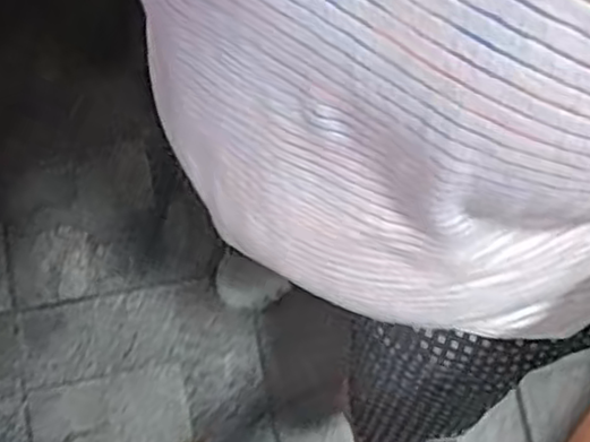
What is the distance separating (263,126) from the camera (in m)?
0.32

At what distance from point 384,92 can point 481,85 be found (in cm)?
3.5

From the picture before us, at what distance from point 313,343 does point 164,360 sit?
0.805 feet

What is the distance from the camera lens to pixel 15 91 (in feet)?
4.63

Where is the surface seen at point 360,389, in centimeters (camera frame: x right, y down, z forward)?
(6.0, 15.5, 72.5)

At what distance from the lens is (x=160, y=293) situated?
131.8 cm

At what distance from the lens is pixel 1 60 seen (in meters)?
1.41

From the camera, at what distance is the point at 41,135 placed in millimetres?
1402

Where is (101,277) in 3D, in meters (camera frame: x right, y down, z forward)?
(-0.329, 0.096, 1.343)

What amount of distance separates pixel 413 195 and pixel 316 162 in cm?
4.4

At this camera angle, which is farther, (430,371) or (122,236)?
(122,236)

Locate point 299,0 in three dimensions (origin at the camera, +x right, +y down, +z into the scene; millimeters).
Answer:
(1, -67, 246)

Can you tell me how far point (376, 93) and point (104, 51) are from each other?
124.3cm

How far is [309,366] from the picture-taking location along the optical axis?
50.97 inches

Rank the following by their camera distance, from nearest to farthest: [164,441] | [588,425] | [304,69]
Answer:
[304,69] < [588,425] < [164,441]

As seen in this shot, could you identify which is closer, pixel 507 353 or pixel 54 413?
pixel 507 353

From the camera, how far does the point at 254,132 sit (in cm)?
32.5

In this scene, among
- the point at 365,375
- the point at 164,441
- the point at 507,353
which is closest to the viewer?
the point at 507,353

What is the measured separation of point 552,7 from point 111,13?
131.7 cm

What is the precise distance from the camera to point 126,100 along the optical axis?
1.40 m

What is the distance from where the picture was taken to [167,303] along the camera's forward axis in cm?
131.2

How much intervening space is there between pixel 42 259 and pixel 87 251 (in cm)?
8.1

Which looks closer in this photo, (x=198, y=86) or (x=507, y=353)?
(x=198, y=86)
